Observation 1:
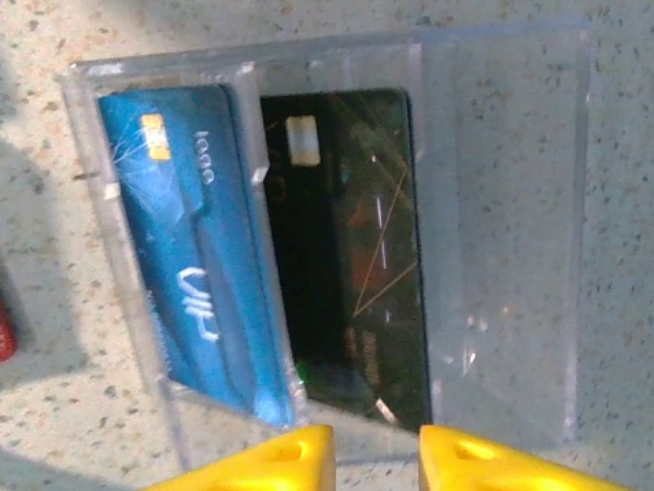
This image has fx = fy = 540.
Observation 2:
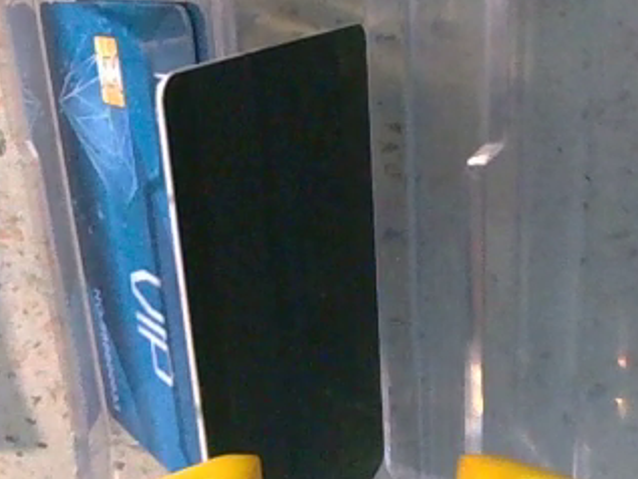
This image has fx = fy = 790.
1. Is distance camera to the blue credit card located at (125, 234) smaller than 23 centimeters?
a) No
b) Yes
b)
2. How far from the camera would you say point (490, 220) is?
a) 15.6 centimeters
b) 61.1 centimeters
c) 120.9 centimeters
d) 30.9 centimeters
a)
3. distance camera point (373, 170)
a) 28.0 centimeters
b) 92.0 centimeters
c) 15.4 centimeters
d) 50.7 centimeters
c)
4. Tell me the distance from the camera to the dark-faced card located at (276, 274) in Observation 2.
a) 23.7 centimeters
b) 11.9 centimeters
b)
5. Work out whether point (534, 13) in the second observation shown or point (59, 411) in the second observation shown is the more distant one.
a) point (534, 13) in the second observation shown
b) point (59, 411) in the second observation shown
b)
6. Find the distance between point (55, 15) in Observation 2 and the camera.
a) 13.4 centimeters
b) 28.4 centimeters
a)
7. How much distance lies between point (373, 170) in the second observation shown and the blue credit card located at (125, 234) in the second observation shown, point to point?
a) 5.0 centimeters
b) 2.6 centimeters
a)
